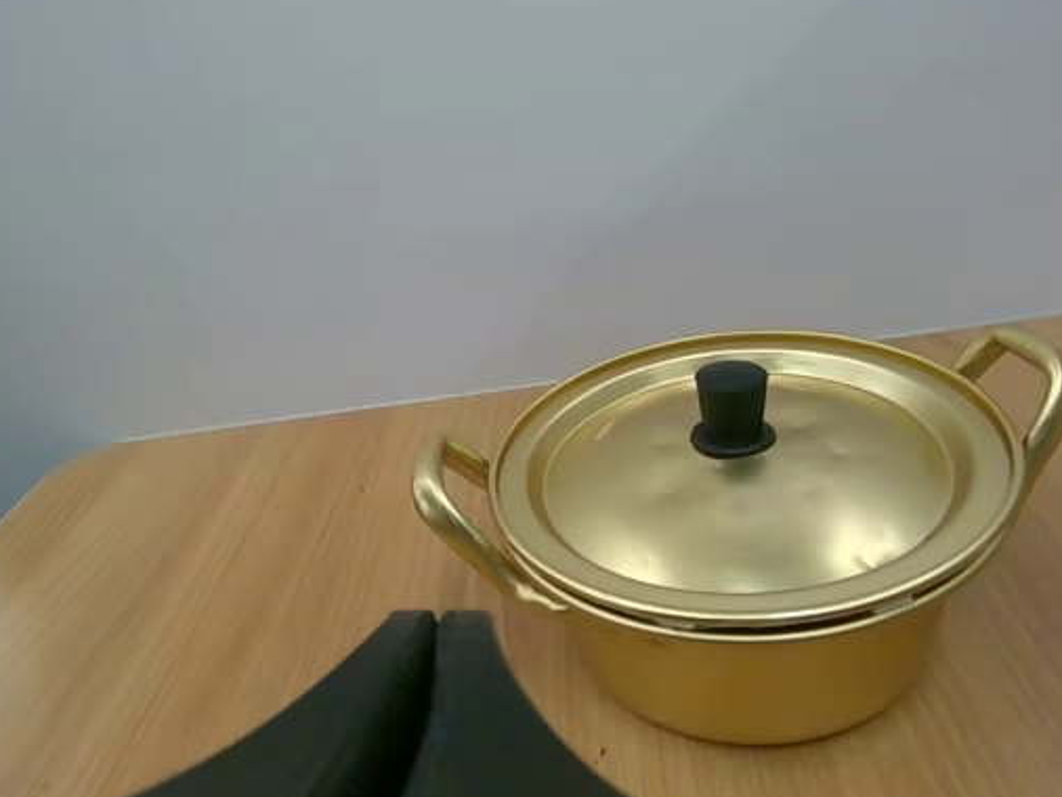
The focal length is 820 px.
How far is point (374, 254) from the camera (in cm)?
46.5
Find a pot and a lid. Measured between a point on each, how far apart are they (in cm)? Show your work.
Pot: at (750, 517), depth ≈ 24.3 cm
Lid: at (720, 479), depth ≈ 25.9 cm
Gap in the image plane ≈ 1.2 cm
Depth gap = 25.9 - 24.3 = 1.6 cm
Straight-line distance = sqrt(gap in the image plane^2 + depth gap^2) = sqrt(1.2^2 + 1.6^2) = 2.0 cm
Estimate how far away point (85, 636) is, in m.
0.370
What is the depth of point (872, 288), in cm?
46.4
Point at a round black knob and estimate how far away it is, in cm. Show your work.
Pixel: (731, 389)
Edges: (733, 361), (733, 458)
Apparent span = 458 - 361 = 97 px
True span ≈ 3.2 cm
Distance = focal length * true span / apparent span = 820 * 3.2 / 97 = 27.1 cm
